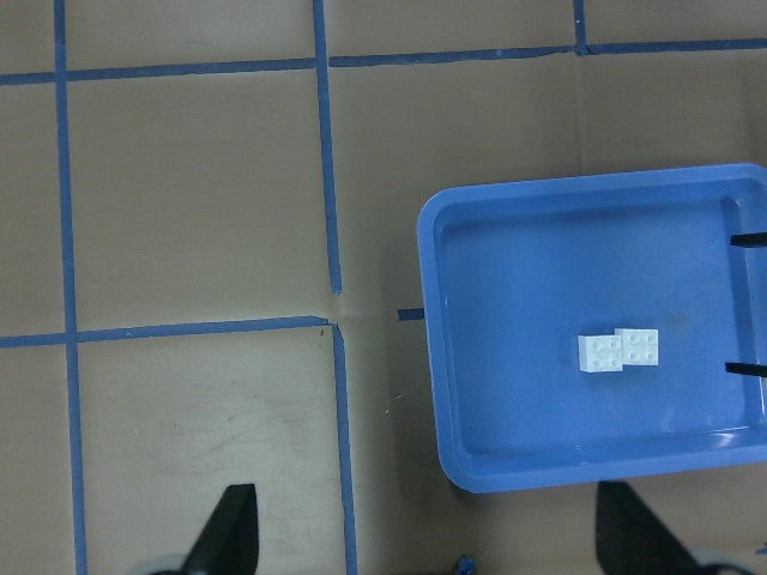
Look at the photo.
Ignoring left-right and up-down, how far ahead of the fingers along the gripper's pointing direction is the tray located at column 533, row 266?
approximately 362 mm
What is the vertical displacement of the tray from the gripper axis in the gripper frame?
39 mm up
How much does the wrist need to advance for the fingertips to be even with the block located at column 601, row 353?
approximately 332 mm
To center the gripper on the tray, go left or right?
right
Would you say the block located at column 601, row 353 is left or right of the gripper?
right
